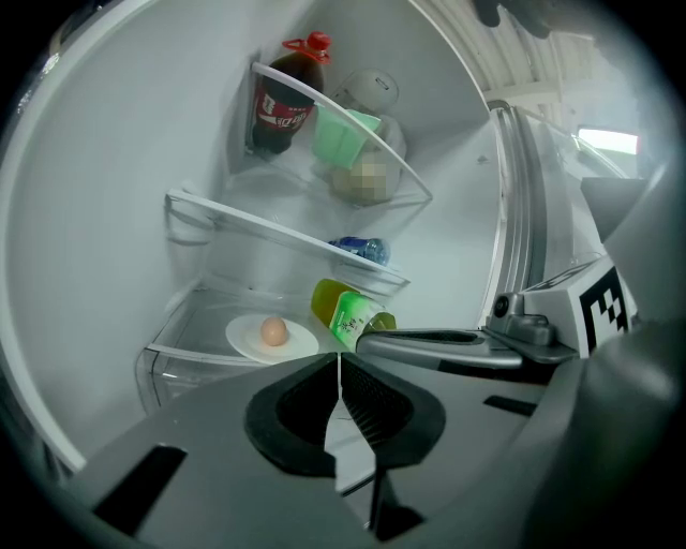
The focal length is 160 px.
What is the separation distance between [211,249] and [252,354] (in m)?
0.312

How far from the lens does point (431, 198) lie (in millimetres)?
320

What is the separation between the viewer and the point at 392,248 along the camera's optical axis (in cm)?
38.8

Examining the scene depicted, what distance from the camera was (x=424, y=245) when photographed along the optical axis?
1.051 feet

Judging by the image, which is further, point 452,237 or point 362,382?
point 452,237

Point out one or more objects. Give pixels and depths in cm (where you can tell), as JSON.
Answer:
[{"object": "cola bottle", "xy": [282, 102]}, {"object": "green tub", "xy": [345, 134], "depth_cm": 22.2}]

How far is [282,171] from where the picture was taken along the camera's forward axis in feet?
1.293

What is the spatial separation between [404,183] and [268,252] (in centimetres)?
41.5

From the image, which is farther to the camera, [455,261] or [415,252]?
[415,252]

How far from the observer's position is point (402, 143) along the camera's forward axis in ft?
1.114

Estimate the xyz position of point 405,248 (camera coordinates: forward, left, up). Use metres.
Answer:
(0.358, -0.150, 0.062)

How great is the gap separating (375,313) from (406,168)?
0.909 feet

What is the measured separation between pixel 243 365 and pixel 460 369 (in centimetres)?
21.5

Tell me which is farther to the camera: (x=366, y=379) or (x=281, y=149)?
(x=281, y=149)

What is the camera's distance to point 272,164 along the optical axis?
0.376m

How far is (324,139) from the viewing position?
0.248m

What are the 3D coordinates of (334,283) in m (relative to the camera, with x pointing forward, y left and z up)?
(0.414, 0.016, -0.023)

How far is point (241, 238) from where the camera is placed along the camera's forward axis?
1.249 feet
